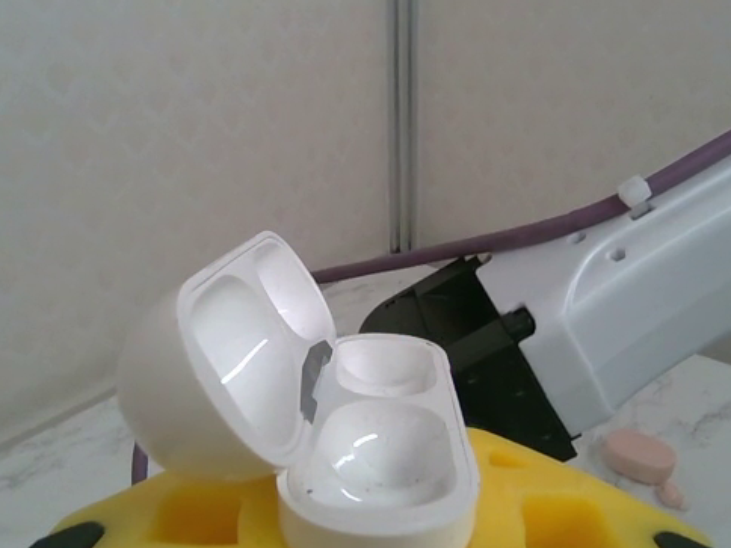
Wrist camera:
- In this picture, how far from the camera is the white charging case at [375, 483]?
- About 0.06 m
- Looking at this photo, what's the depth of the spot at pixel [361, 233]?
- About 0.98 m
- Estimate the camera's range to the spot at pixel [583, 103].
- About 0.77 m
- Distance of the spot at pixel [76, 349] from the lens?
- About 0.65 m
